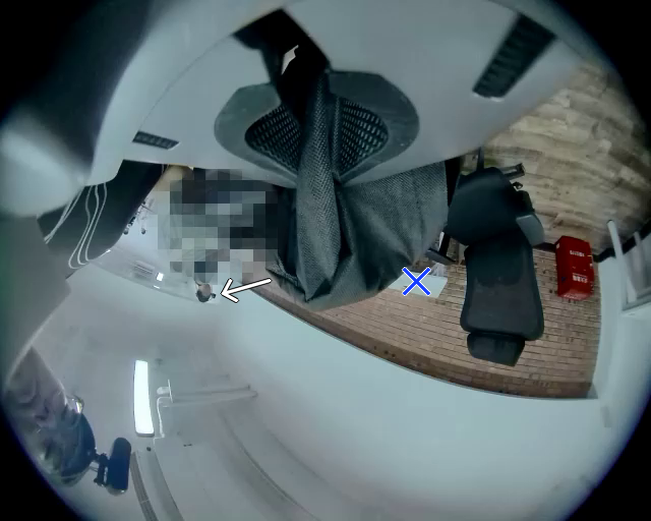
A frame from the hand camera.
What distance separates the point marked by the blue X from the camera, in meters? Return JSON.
{"answer_m": 0.97}
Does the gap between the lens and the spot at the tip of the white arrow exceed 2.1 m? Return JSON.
{"answer": true}
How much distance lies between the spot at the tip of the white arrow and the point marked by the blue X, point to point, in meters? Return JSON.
{"answer_m": 3.55}
